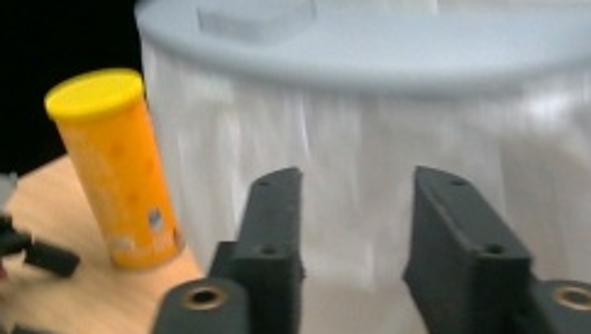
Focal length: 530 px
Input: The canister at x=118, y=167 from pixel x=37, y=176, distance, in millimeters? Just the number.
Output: 277
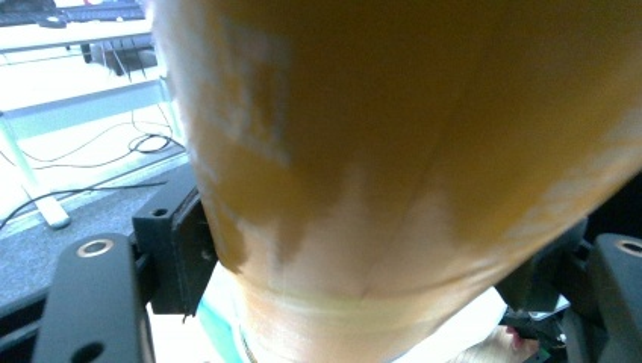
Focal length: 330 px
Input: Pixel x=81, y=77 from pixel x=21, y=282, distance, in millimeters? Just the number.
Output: 1879
